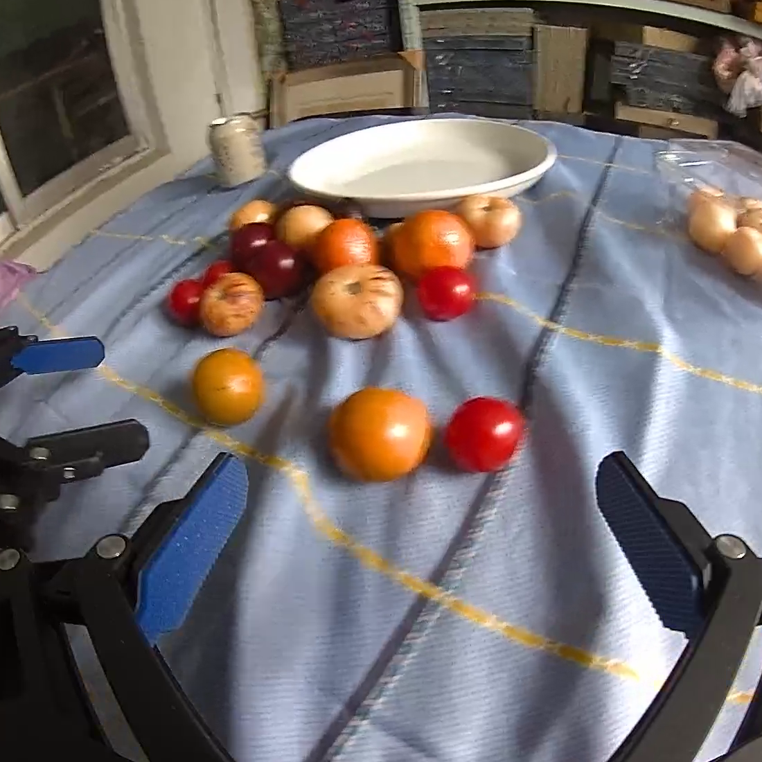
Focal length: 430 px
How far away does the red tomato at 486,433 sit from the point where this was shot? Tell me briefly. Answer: The red tomato at 486,433 has a depth from the camera of 0.162 metres.
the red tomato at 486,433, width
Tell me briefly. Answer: The breadth of the red tomato at 486,433 is about 0.033 metres.
